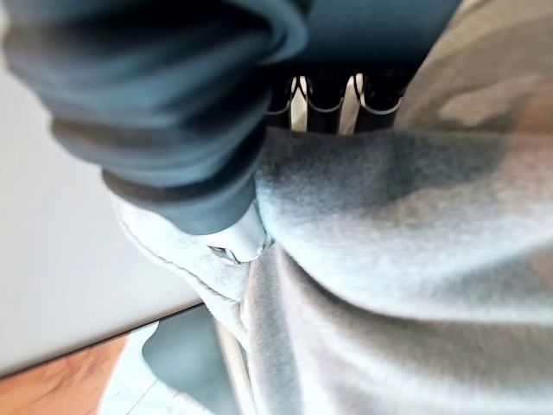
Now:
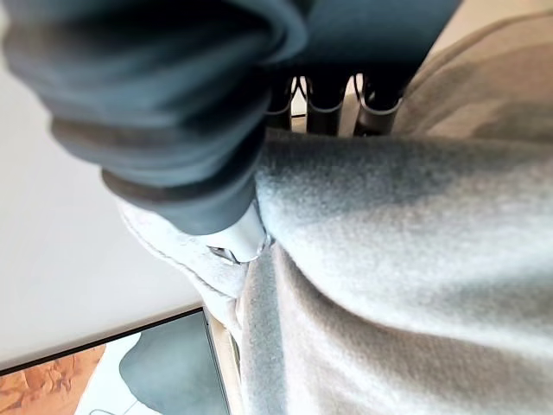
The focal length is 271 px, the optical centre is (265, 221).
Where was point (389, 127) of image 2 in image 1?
on the gripper
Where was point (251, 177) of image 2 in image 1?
on the gripper
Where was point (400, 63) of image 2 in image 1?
on the gripper
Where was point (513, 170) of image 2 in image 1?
moved
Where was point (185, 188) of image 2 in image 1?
on the gripper
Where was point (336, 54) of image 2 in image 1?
on the gripper
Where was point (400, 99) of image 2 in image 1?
on the gripper
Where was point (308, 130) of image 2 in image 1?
on the gripper
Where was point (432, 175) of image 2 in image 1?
moved
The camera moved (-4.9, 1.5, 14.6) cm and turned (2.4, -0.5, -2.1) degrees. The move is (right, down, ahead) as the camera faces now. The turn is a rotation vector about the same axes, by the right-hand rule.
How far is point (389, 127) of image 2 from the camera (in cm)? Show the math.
In image 1: it moves with the camera, so can't triangulate
Estimated depth ≈ 11.9 cm
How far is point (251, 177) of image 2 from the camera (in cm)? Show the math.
In image 1: it moves with the camera, so can't triangulate
Estimated depth ≈ 8.2 cm
